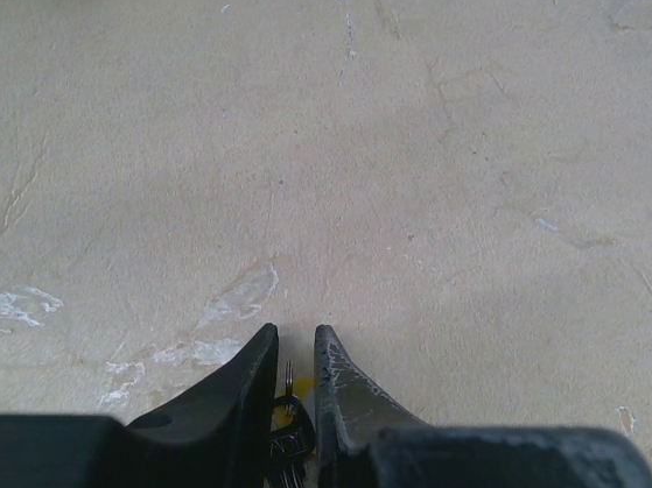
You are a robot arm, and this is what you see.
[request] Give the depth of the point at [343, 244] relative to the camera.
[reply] That's 16.7 centimeters.
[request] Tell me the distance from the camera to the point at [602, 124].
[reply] Its depth is about 19.6 centimeters.
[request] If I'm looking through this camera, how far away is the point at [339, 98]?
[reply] The depth is 19.2 centimeters.
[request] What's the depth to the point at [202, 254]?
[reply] Approximately 16.2 centimeters.
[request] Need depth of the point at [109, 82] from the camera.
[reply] It's about 18.9 centimeters away.
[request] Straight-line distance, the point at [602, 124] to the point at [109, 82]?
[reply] Best guess: 20.9 centimeters.
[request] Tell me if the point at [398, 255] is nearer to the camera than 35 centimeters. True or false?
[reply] True
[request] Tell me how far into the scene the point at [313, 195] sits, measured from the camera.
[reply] I'd say 17.4 centimeters.
